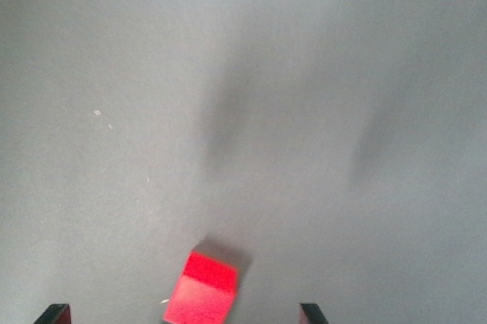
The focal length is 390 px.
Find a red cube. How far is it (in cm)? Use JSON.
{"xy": [205, 292], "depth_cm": 23.8}
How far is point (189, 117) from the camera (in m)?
0.248
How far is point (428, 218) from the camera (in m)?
0.240
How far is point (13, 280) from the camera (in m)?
0.294
